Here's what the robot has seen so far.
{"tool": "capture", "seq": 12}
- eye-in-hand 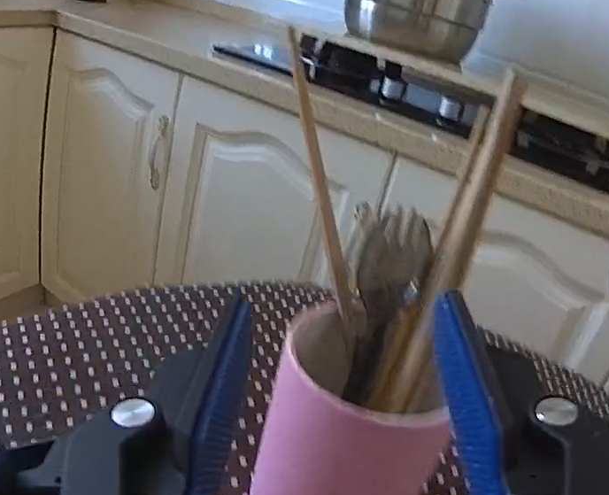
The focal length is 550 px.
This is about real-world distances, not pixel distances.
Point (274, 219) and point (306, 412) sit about 68cm from each other.
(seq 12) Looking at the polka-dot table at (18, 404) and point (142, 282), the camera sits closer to the polka-dot table at (18, 404).
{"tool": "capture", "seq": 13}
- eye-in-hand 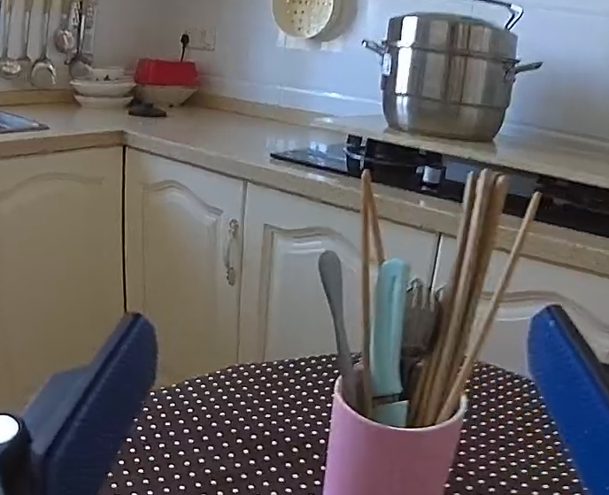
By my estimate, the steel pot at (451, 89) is 99cm from the camera.
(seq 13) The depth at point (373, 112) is 150cm.
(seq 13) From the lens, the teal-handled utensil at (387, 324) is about 35cm away.
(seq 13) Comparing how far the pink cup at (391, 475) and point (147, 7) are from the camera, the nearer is the pink cup at (391, 475).
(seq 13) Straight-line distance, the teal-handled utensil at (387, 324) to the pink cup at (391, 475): 10cm.
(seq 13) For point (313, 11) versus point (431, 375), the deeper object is point (313, 11).
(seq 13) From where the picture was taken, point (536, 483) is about 38cm away.
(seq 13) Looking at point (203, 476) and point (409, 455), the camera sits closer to point (409, 455).
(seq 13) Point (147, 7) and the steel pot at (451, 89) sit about 129cm from each other.
